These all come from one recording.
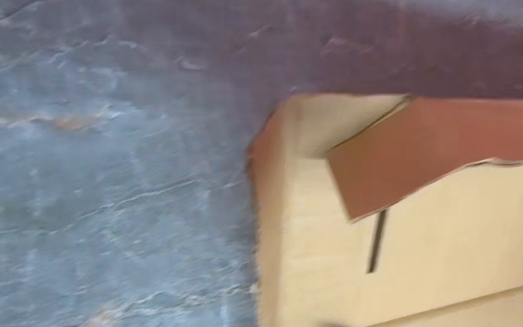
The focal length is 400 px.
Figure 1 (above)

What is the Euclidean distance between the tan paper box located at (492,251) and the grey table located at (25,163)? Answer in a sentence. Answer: The vector from the tan paper box located at (492,251) to the grey table located at (25,163) has a length of 11.0 in.
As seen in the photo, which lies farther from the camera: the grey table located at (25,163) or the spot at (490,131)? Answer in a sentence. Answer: Measured from the camera, the farther of the grey table located at (25,163) and the spot at (490,131) is the grey table located at (25,163).
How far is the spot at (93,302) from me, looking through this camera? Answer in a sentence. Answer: The spot at (93,302) has a depth from the camera of 9.6 in.
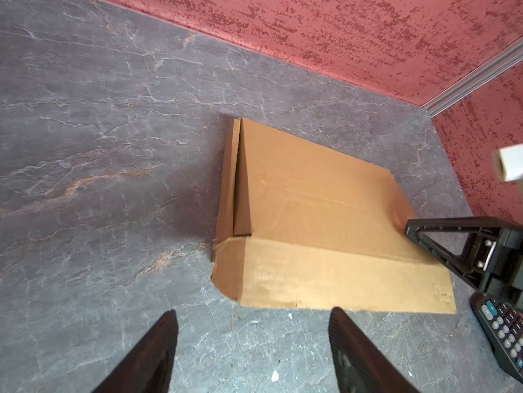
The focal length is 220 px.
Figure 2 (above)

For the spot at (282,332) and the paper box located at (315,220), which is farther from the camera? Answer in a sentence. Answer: Of the pair the spot at (282,332) and the paper box located at (315,220), the one farther out is the spot at (282,332).
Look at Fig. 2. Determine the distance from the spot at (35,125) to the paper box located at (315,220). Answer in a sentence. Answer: The 3D distance between the spot at (35,125) and the paper box located at (315,220) comes to 11.9 in.
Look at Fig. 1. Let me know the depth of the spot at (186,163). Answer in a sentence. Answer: The distance between the lens and the spot at (186,163) is 10.2 in.
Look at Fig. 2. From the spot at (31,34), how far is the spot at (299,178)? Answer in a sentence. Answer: In the real scene, the spot at (31,34) and the spot at (299,178) are separated by 13.9 in, point to point.
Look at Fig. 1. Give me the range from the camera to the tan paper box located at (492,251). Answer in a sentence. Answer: The tan paper box located at (492,251) sits 9.9 in from the camera.
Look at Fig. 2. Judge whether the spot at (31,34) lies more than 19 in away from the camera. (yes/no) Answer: No
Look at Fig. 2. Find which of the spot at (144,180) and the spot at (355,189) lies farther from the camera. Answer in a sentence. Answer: Of the two, the spot at (144,180) and the spot at (355,189), the farther is the spot at (355,189).
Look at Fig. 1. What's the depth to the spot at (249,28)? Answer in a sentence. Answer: The scene depth at the spot at (249,28) is 10.9 in.
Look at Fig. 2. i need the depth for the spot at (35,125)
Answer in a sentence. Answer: The spot at (35,125) lies at roughly 8.7 in from the camera.
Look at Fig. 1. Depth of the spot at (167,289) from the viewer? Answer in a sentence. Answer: The spot at (167,289) lies at roughly 9.9 in from the camera.
